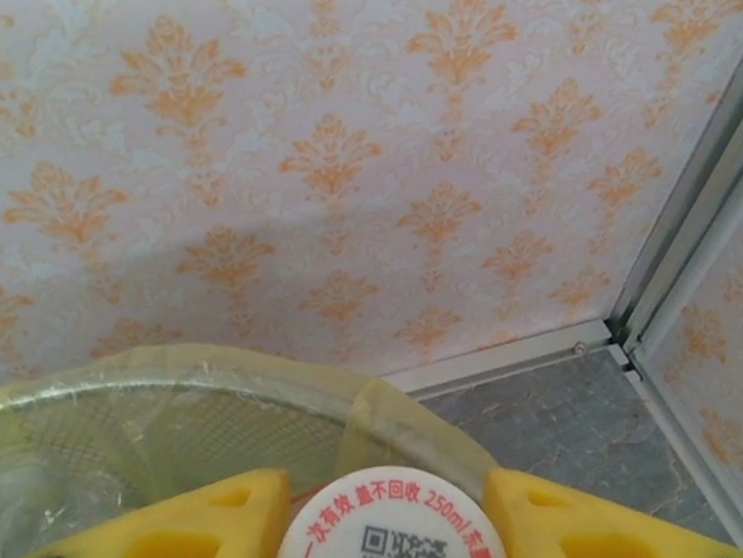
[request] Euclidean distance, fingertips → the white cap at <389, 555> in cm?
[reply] 2.6 centimeters.
